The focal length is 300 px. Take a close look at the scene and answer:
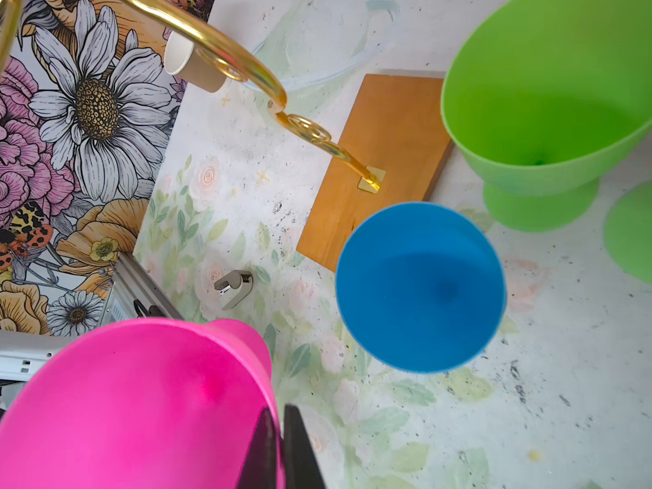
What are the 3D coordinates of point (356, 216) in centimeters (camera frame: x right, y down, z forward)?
(3.1, -2.9, 34.7)

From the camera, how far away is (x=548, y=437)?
0.263 meters

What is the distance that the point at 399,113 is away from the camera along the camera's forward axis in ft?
1.108

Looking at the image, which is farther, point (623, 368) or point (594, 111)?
point (623, 368)

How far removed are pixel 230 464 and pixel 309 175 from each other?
13.38 inches

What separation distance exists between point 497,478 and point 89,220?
77.6 centimetres

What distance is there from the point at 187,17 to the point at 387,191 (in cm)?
24.3

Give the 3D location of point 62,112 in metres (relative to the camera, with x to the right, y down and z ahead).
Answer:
(-0.494, -0.234, 0.495)

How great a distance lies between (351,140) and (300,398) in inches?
11.88

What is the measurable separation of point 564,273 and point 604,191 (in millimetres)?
65

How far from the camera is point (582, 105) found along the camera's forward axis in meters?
0.205

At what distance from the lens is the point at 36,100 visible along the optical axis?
0.461 m

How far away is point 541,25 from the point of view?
171 millimetres

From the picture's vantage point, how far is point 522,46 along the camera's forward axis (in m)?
0.180

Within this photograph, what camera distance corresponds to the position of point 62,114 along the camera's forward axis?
1.629ft

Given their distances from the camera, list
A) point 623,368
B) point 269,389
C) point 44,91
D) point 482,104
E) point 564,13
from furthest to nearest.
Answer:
point 44,91
point 623,368
point 482,104
point 564,13
point 269,389

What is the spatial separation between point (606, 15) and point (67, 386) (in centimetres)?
26.2

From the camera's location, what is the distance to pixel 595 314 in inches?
10.30

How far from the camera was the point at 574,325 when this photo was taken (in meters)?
0.266

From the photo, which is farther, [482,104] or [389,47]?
[389,47]

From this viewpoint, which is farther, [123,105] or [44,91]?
[123,105]

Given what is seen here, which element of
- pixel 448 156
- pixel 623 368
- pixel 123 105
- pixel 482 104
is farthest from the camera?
pixel 123 105

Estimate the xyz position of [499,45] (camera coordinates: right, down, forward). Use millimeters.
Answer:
(89, -98, 176)
